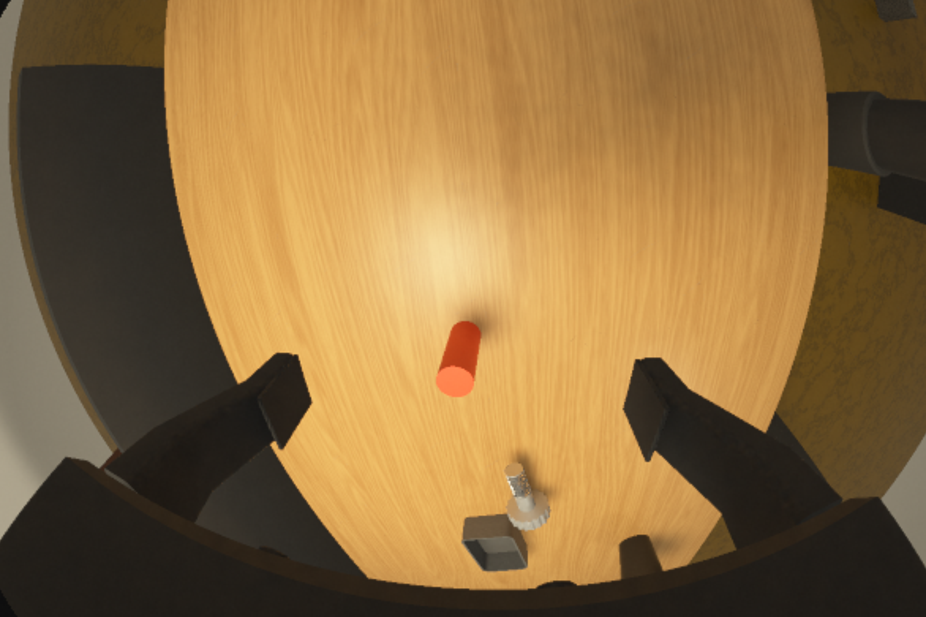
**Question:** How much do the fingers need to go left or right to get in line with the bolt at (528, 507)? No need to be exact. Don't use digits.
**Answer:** Five centimetres right.

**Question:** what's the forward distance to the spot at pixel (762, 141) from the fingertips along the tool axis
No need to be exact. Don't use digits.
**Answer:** Sixteen centimetres.

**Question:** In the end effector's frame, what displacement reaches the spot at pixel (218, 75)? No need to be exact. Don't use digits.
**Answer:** Twenty-four centimetres left, seventeen centimetres up, eighteen centimetres forward.

